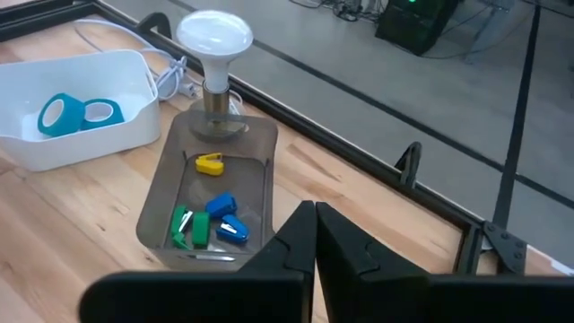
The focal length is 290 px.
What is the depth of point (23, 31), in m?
0.56
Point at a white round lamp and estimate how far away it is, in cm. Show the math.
Position in the image: (213, 32)
Edge pixels: (177, 29), (232, 59)
Apparent size = √((232 − 177)² + (59 − 29)²) = 63 px
Actual size ≈ 7.9 cm
Distance = focal length × actual size / apparent size = 290 × 7.9 / 63 = 36.4 cm
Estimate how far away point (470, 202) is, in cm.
163.3
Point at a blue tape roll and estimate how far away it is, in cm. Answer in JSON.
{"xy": [60, 117], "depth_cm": 38.9}
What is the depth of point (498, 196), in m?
1.69
